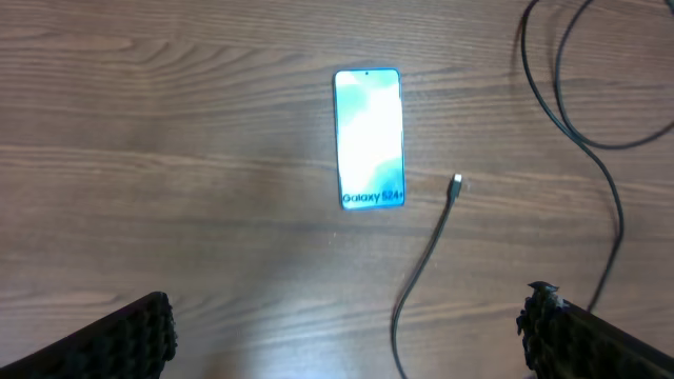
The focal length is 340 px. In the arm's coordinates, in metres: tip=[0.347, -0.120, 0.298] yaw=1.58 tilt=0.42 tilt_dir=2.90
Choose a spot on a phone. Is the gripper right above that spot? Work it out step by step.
Phone: at (368, 137)
Going straight down, the gripper lands at: (307, 205)
Gap right in the image ≈ 0.068 m
Gap up in the image ≈ 0.078 m
Image right, in the arm's axes = (cos(yaw), sin(yaw)) = (cos(1.58), sin(1.58)) = (-0.009, 1.000)
Image up, in the arm's axes = (-sin(yaw), cos(yaw)) = (-1.000, -0.009)
Move = gap right * image right + gap up * image up = 0.068 * (-0.009, 1.000) + 0.078 * (-1.000, -0.009) = (-0.079, 0.067) m
New position = tip + move = (0.347, -0.120) + (-0.079, 0.067) = (0.268, -0.053) m
Distance to move = sqrt((-0.079)^2 + 0.067^2) = 0.104 m
Lined up (within 0.02 m)? 0.104 >= 0.02, so no
